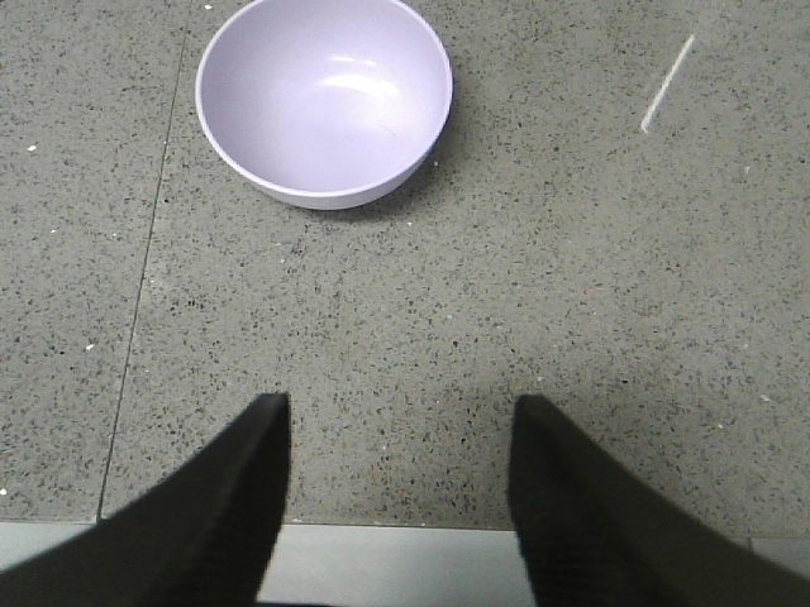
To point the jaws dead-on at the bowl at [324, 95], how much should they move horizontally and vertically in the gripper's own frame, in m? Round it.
0.04 to the left, then 0.04 up
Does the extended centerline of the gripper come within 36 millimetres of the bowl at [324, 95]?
no
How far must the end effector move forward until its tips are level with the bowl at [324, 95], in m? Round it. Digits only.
0.29
